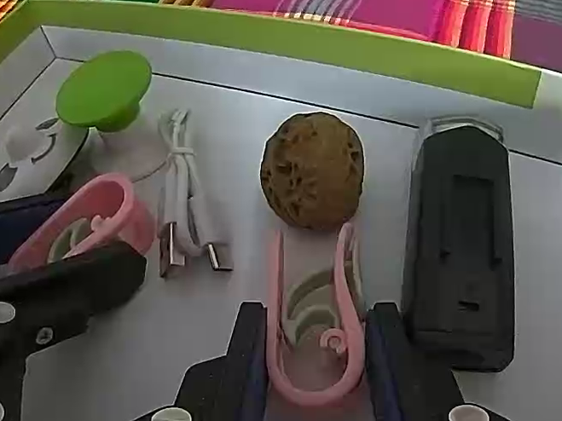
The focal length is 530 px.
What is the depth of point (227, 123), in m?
0.18
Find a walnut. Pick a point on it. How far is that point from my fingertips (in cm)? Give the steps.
Where the fingertips would meet: at (316, 332), depth: about 12.9 cm
Walnut: at (313, 157), depth: about 13.2 cm
Ahead = object depth - fingertip depth = 13.2 - 12.9 = 0.3 cm
Right of the fingertips: about -0.1 cm
Down from the fingertips: about -4.4 cm
Total distance = sqrt(ahead^2 + right^2 + down^2) = sqrt(0.3^2 + (-0.1)^2 + (-4.4)^2) = 4.4 cm
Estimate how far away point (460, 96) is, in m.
0.15
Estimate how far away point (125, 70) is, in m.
0.16
